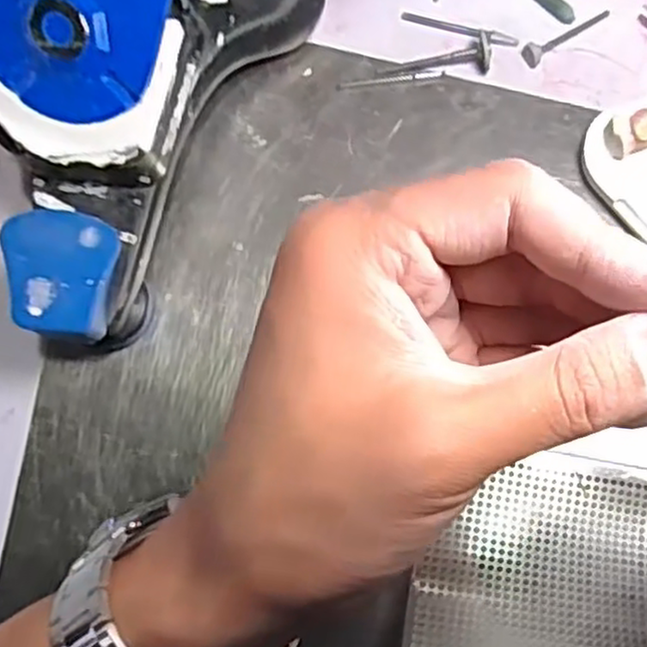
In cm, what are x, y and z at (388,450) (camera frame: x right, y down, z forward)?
(1.3, 2.5, 13.1)

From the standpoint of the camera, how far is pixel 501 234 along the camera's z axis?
0.475 feet

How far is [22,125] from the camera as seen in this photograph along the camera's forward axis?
10.53 inches

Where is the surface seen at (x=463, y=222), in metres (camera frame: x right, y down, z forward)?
(0.030, -0.020, 0.144)

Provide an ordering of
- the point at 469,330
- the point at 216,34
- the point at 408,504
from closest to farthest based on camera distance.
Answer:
the point at 408,504 → the point at 469,330 → the point at 216,34

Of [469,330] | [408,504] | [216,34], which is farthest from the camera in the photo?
[216,34]

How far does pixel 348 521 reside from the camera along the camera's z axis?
0.133m

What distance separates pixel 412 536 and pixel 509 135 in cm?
20.9

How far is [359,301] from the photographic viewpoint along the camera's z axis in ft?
0.478

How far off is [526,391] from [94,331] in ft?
0.577

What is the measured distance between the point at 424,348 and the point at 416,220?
2.6 centimetres

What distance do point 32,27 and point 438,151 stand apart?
0.139 metres

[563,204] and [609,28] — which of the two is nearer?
[563,204]

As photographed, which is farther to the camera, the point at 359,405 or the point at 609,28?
the point at 609,28

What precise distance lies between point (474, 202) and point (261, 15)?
0.183 meters

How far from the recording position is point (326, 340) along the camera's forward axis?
14.6 centimetres

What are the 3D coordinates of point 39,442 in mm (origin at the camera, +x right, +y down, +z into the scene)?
(-102, 49, 289)

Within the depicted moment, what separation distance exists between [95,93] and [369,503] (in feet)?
0.604

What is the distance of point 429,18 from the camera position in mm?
315

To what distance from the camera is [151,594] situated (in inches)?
6.31

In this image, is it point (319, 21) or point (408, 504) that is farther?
point (319, 21)

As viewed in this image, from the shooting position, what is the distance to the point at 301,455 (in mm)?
140

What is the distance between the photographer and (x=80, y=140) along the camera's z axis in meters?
0.267
